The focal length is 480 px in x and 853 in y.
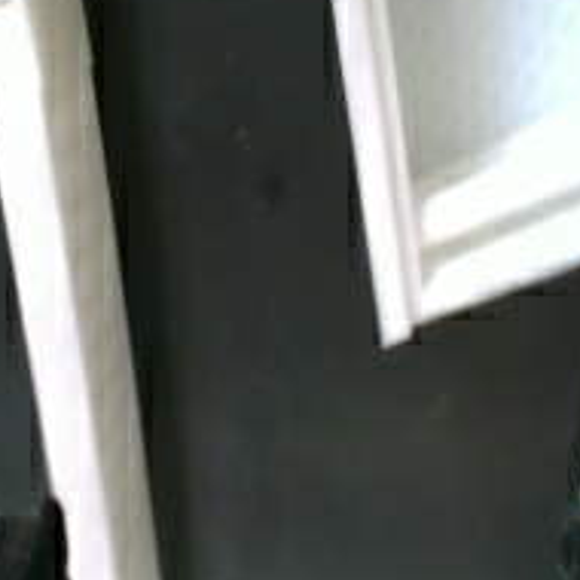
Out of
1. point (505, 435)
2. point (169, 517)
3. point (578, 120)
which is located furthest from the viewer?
point (169, 517)

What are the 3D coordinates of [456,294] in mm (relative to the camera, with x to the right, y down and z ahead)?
(36, 1, 106)

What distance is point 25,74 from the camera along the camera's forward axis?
0.141m

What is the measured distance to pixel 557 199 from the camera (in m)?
0.104

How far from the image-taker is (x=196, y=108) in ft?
0.541

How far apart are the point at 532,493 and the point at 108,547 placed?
0.153 metres

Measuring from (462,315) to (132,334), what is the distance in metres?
0.122

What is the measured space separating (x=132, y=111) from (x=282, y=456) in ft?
0.298

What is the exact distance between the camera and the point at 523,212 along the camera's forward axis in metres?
0.105

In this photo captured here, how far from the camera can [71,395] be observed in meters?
0.159

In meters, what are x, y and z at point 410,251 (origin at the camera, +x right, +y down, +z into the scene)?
(0.026, -0.005, 0.105)

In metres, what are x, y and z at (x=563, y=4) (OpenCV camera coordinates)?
(0.081, -0.047, 0.145)

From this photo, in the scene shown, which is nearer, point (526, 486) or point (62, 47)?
point (62, 47)

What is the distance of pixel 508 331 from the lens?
167 mm

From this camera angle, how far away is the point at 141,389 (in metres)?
0.190

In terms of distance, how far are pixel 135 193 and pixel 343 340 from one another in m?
0.081

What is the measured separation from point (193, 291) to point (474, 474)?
11.0cm

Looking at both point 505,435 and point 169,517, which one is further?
point 169,517

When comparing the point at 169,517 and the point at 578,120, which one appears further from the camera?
the point at 169,517

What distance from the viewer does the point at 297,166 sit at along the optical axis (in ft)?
0.539

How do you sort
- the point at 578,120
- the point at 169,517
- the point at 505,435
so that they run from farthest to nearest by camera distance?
the point at 169,517
the point at 505,435
the point at 578,120

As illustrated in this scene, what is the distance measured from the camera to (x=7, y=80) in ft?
0.464

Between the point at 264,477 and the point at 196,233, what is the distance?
6.1cm
